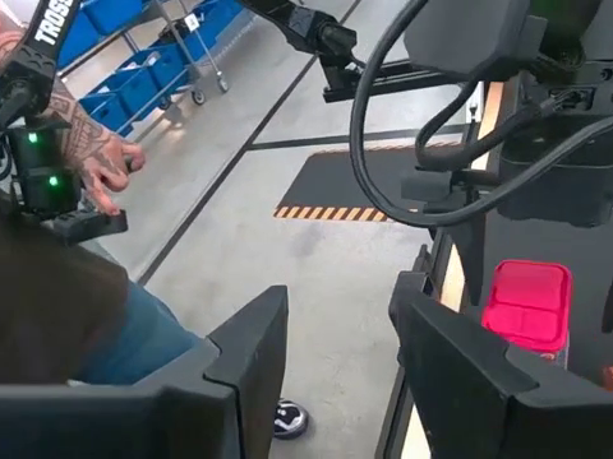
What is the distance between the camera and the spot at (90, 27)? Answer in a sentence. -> The distance from the camera to the spot at (90, 27) is 2.46m.
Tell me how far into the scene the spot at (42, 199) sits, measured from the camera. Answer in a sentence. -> The spot at (42, 199) is at a depth of 0.39m.
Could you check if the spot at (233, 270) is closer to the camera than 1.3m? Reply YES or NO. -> NO.
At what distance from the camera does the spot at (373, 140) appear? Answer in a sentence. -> Looking through the camera, the spot at (373, 140) is about 2.12m away.
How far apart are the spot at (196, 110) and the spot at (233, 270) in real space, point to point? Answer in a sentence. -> A straight line from the spot at (196, 110) to the spot at (233, 270) would be 2.08m long.
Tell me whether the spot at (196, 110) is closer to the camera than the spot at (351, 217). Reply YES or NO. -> NO.
